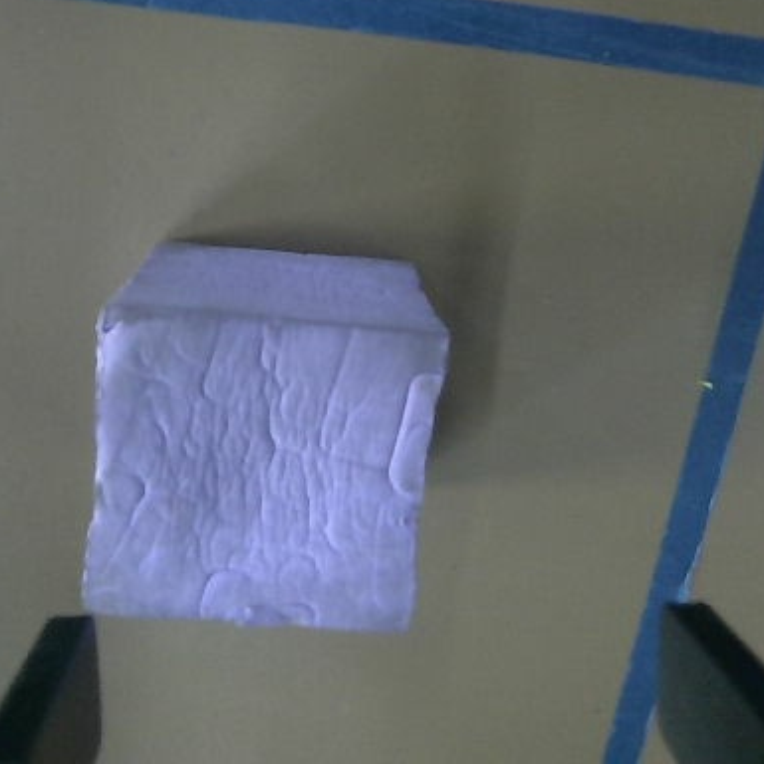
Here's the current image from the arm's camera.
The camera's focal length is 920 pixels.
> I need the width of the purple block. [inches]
2.2
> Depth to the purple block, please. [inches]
6.2
